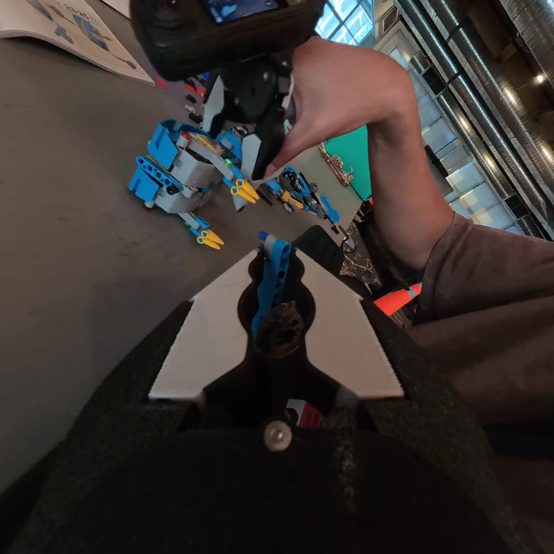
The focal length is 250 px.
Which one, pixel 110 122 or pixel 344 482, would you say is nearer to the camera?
pixel 344 482

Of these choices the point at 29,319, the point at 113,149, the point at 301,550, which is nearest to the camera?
the point at 301,550

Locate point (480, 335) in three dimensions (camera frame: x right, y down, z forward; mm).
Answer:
(225, 64, 272)

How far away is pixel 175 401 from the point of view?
63 millimetres

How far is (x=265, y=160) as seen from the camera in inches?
9.18

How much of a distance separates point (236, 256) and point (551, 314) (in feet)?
1.113

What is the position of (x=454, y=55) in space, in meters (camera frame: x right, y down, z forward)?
(3.139, -3.917, 4.301)

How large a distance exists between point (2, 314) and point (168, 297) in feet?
0.298

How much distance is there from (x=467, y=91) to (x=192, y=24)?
6475mm

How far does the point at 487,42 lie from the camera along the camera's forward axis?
3.792 metres

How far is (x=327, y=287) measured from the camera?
10.1 cm

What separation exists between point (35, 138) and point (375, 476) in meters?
0.286

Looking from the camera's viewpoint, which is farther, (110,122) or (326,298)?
(110,122)

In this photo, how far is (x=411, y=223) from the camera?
0.336 metres

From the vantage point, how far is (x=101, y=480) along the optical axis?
0.162ft

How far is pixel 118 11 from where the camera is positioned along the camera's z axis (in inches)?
16.00

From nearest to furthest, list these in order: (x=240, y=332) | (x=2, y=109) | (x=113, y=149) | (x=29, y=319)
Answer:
1. (x=240, y=332)
2. (x=29, y=319)
3. (x=2, y=109)
4. (x=113, y=149)

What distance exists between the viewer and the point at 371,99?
0.722 feet

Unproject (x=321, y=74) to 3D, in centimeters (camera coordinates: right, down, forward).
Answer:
(3.9, -17.4, 21.2)

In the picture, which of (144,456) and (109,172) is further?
(109,172)

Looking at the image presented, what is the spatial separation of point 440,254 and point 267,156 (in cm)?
28.3

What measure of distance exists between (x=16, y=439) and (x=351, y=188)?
1.522 m

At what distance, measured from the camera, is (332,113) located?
224 millimetres
